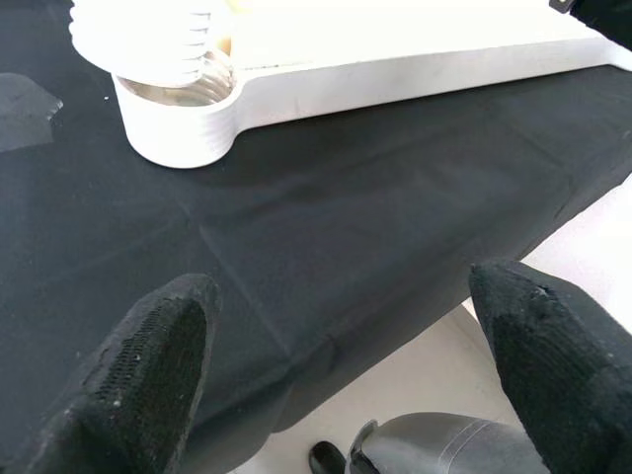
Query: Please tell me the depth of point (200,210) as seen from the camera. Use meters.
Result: Approximately 0.196 metres.
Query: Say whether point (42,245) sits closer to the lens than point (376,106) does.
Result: yes
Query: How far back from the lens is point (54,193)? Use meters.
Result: 0.181 metres or so.
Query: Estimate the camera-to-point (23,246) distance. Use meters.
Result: Looks like 0.164 metres.
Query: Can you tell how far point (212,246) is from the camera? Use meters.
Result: The depth is 0.187 metres.
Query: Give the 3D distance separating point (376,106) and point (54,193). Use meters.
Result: Looks like 0.206 metres.
